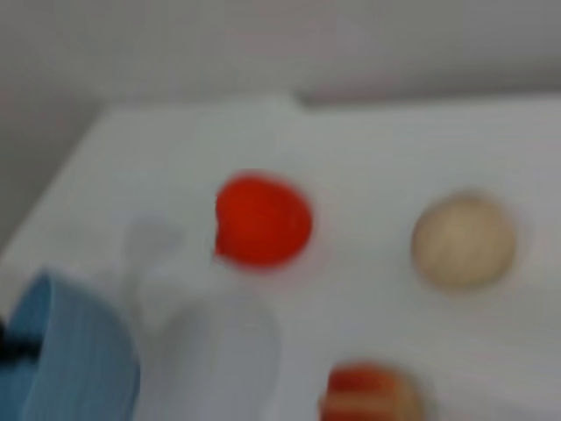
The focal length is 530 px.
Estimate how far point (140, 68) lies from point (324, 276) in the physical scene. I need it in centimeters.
About 39.6 cm apart.
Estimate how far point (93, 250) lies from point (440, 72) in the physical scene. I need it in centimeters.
About 38.8 cm apart.
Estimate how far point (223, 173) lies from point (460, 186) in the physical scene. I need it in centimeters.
About 23.8 cm apart.
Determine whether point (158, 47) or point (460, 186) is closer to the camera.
That would be point (460, 186).
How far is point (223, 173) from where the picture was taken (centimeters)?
51.3 cm or so.
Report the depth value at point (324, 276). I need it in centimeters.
I'd estimate 37.6 cm.
